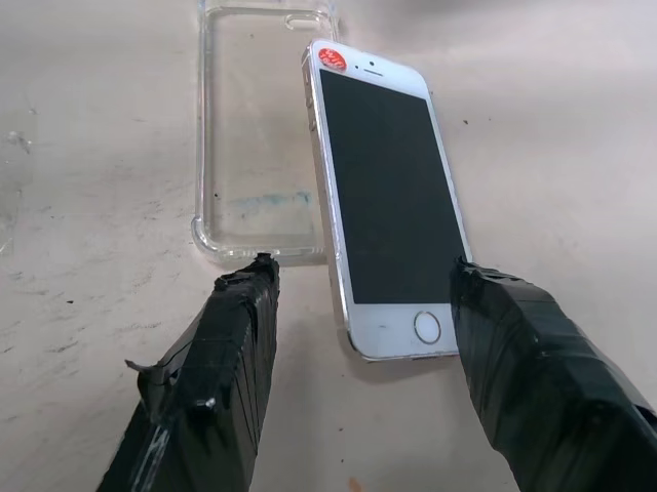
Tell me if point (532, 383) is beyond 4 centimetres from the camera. Yes.
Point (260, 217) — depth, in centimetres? 14.2 centimetres.
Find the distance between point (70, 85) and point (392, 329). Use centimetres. 14.8 centimetres.
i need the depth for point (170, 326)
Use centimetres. 12.4 centimetres.
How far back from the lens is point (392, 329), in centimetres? 11.9 centimetres.
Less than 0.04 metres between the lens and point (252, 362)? No.
